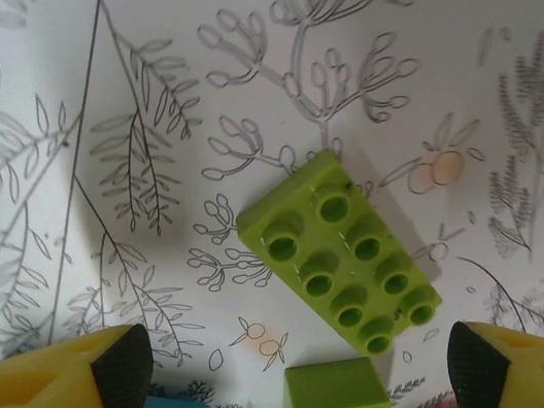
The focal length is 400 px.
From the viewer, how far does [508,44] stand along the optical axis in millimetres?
100

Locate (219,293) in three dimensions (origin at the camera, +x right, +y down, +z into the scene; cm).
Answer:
(-1.5, 2.6, 12.0)

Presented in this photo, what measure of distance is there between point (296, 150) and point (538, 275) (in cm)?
10.4

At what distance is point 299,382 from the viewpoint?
0.134 m

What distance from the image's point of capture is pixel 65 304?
114mm

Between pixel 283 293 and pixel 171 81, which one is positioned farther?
pixel 283 293

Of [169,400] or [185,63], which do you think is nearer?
[185,63]

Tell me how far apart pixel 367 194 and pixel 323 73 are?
37mm

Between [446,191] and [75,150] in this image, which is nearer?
[75,150]

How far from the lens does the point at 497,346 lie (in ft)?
0.239

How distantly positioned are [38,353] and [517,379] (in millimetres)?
86

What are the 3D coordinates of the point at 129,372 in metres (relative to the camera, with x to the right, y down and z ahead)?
(-0.030, 0.035, 0.086)

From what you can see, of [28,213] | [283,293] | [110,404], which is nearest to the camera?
[110,404]

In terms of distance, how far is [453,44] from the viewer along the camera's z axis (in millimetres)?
98

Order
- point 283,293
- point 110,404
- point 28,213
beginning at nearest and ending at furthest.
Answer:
point 110,404
point 28,213
point 283,293

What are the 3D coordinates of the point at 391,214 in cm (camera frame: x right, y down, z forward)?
(3.5, 0.3, 11.8)

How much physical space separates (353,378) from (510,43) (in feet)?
0.368

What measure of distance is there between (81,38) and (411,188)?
0.299 feet

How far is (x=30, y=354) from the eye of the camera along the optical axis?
77mm

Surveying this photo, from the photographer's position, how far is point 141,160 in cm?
9.9

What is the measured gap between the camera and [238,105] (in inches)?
3.81

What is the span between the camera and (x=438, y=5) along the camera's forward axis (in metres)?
0.093

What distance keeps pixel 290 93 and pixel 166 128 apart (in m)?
0.031
